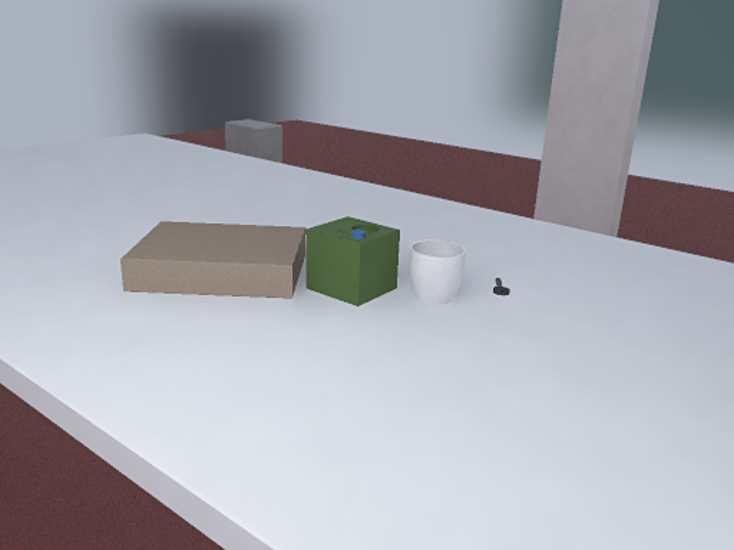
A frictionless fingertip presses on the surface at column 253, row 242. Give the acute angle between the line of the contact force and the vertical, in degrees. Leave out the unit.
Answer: 0
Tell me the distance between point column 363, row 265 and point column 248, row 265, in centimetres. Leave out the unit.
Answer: 12
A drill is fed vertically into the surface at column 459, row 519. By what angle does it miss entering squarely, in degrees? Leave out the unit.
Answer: 0
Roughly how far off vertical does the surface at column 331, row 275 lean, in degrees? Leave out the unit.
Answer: 0
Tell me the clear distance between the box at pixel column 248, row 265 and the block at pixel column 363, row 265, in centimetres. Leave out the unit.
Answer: 1
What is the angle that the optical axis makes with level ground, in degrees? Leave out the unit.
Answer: 21
